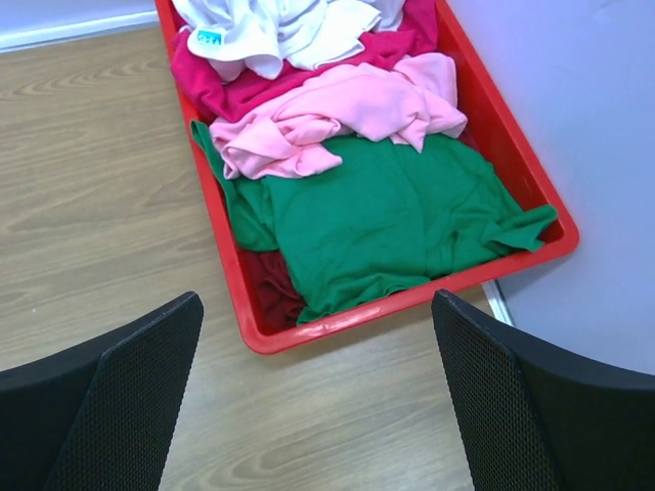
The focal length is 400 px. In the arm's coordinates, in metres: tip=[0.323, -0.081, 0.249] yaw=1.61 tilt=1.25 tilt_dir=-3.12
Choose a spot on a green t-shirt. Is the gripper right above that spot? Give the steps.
Green t-shirt: pixel (395, 219)
Spot straight below the gripper: (315, 364)
Error right in the image ≈ 0.071 m
Error up in the image ≈ 0.116 m
Image right, in the arm's axes = (cos(yaw), sin(yaw)) = (cos(1.61), sin(1.61)) = (-0.039, 0.999)
Image up, in the arm's axes = (-sin(yaw), cos(yaw)) = (-0.999, -0.039)
Move = error right · image right + error up · image up = 0.071 · (-0.039, 0.999) + 0.116 · (-0.999, -0.039) = (-0.119, 0.066) m
New position = tip + move = (0.323, -0.081) + (-0.119, 0.066) = (0.204, -0.015) m
Length of the move = √((-0.119)² + 0.066²) = 0.136 m
Lined up (within 0.02 m)? 0.136 ≥ 0.02, so no
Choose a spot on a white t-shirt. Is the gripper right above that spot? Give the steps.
White t-shirt: pixel (291, 26)
Spot straight below the gripper: (315, 364)
Error right in the image ≈ -0.023 m
Error up in the image ≈ 0.302 m
Image right, in the arm's axes = (cos(yaw), sin(yaw)) = (cos(1.61), sin(1.61)) = (-0.039, 0.999)
Image up, in the arm's axes = (-sin(yaw), cos(yaw)) = (-0.999, -0.039)
Move = error right · image right + error up · image up = -0.023 · (-0.039, 0.999) + 0.302 · (-0.999, -0.039) = (-0.301, -0.035) m
New position = tip + move = (0.323, -0.081) + (-0.301, -0.035) = (0.022, -0.116) m
Length of the move = √((-0.301)² + (-0.035)²) = 0.303 m
Lined up (within 0.02 m)? 0.303 ≥ 0.02, so no
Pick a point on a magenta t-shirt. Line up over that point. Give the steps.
Magenta t-shirt: pixel (219, 82)
Spot straight below the gripper: (315, 364)
Error right in the image ≈ -0.088 m
Error up in the image ≈ 0.240 m
Image right, in the arm's axes = (cos(yaw), sin(yaw)) = (cos(1.61), sin(1.61)) = (-0.039, 0.999)
Image up, in the arm's axes = (-sin(yaw), cos(yaw)) = (-0.999, -0.039)
Move = error right · image right + error up · image up = -0.088 · (-0.039, 0.999) + 0.240 · (-0.999, -0.039) = (-0.236, -0.097) m
New position = tip + move = (0.323, -0.081) + (-0.236, -0.097) = (0.087, -0.178) m
Length of the move = √((-0.236)² + (-0.097)²) = 0.255 m
Lined up already (within 0.02 m)? 0.255 ≥ 0.02, so no
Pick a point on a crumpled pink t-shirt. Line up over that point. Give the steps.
Crumpled pink t-shirt: pixel (338, 113)
Spot straight below the gripper: (315, 364)
Error right in the image ≈ 0.020 m
Error up in the image ≈ 0.193 m
Image right, in the arm's axes = (cos(yaw), sin(yaw)) = (cos(1.61), sin(1.61)) = (-0.039, 0.999)
Image up, in the arm's axes = (-sin(yaw), cos(yaw)) = (-0.999, -0.039)
Move = error right · image right + error up · image up = 0.020 · (-0.039, 0.999) + 0.193 · (-0.999, -0.039) = (-0.194, 0.012) m
New position = tip + move = (0.323, -0.081) + (-0.194, 0.012) = (0.129, -0.069) m
Length of the move = √((-0.194)² + 0.012²) = 0.194 m
Lined up already (within 0.02 m)? 0.194 ≥ 0.02, so no
